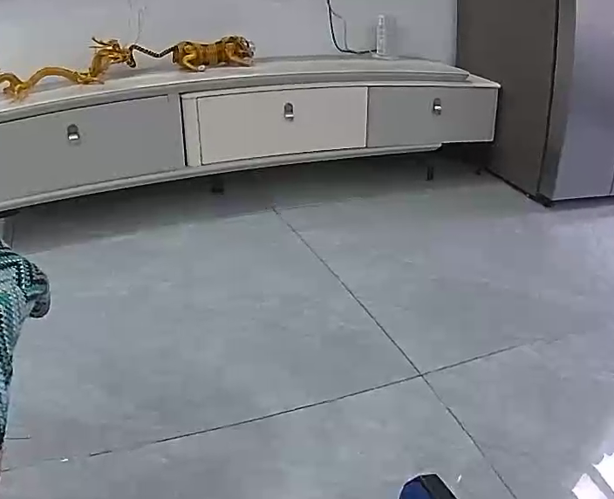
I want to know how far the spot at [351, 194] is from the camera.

around 181 centimetres

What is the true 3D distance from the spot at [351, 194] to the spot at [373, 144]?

around 19 centimetres

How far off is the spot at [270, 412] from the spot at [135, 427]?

around 24 centimetres

